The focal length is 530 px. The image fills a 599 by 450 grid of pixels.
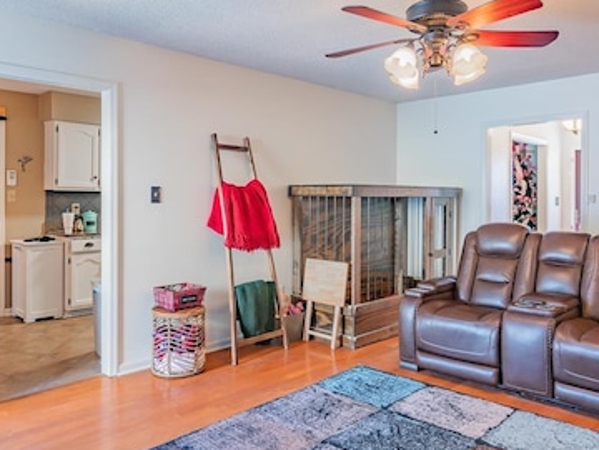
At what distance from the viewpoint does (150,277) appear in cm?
411

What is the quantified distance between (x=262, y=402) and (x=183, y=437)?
622mm

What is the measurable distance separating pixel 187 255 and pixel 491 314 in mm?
2373

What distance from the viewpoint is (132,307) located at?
4.02 meters

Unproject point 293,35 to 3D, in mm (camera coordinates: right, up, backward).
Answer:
(-40, 1335, -3669)

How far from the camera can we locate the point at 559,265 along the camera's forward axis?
12.9 feet

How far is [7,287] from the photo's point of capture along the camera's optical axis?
586 centimetres

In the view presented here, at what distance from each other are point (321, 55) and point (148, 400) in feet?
9.30

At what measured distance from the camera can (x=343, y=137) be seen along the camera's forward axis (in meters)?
5.71

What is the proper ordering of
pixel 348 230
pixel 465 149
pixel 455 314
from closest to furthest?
1. pixel 455 314
2. pixel 348 230
3. pixel 465 149

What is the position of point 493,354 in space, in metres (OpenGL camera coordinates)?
(1.30, -0.86, -3.58)

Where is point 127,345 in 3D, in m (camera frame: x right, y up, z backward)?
(-1.28, -0.89, -4.00)

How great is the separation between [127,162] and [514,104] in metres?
3.87

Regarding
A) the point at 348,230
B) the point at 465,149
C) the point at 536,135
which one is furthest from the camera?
the point at 536,135

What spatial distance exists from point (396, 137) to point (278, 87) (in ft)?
6.77

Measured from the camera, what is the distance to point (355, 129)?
585 centimetres

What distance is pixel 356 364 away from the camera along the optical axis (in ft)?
13.8

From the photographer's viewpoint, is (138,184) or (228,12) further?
(138,184)

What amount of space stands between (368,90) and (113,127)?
2869 mm

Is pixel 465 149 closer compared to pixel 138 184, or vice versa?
pixel 138 184

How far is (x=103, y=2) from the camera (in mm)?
3063

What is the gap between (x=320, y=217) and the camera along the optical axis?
506cm

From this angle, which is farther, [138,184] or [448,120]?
[448,120]
